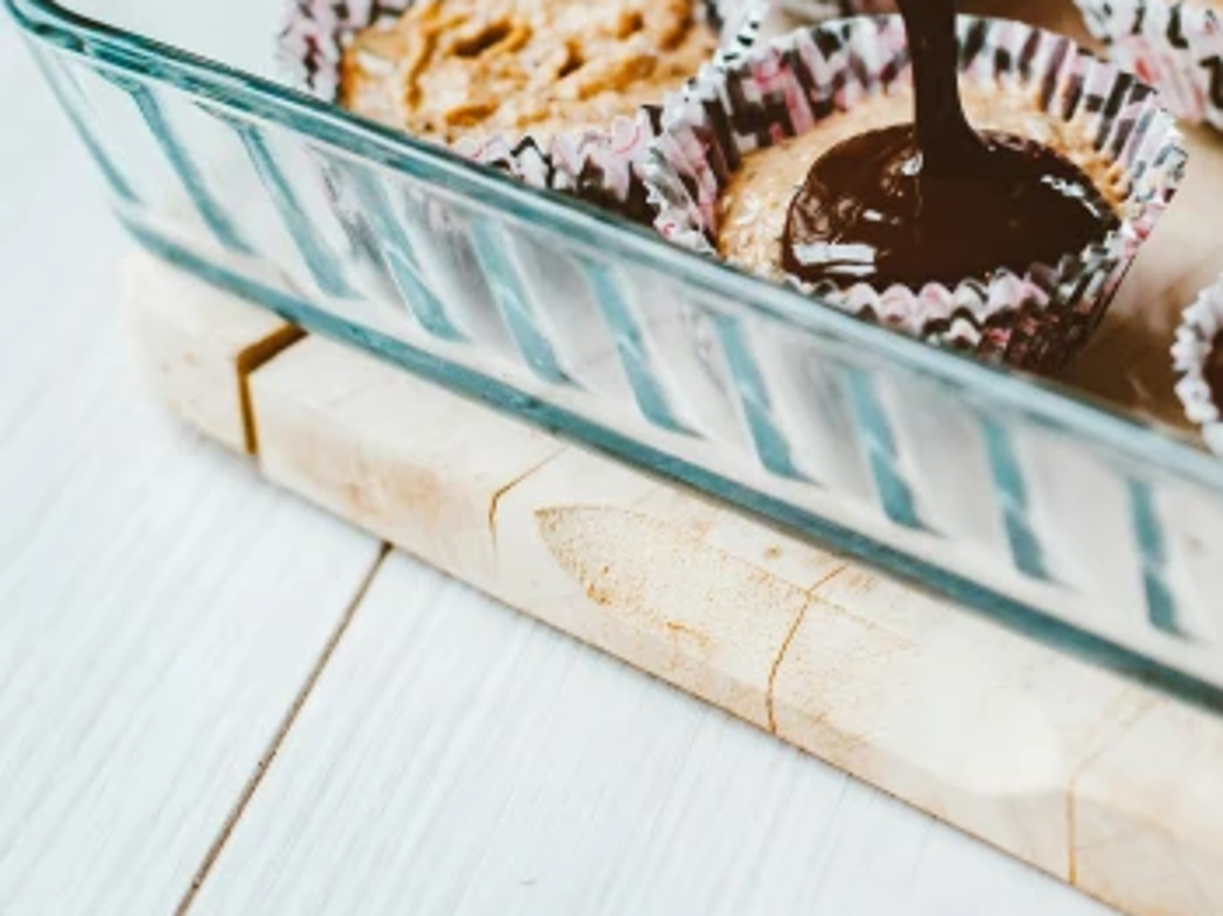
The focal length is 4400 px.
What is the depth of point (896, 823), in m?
0.522
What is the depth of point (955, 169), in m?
0.563
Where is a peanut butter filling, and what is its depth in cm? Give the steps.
Pixel: (529, 54)
Opposite edges: (340, 85), (707, 26)
Size in pixels = √((707 − 340)² + (85 − 26)²) = 372 px
Real size ≈ 5.2 cm
Distance = focal length × real size / size in pixels = 4400 × 5.2 / 372 = 61.5 cm
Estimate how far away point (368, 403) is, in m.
0.565
